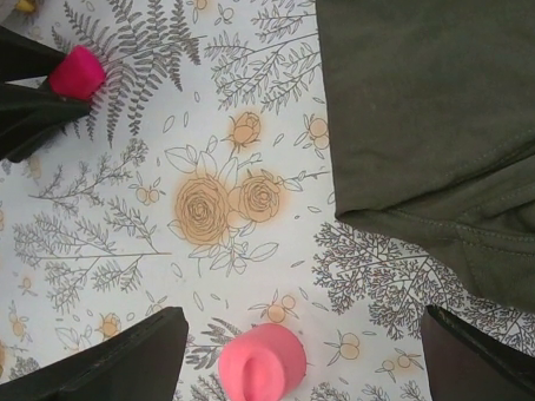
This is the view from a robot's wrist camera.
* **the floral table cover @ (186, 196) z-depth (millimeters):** 286
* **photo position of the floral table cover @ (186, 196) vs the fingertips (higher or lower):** higher
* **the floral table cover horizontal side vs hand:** left
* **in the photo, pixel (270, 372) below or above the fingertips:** below
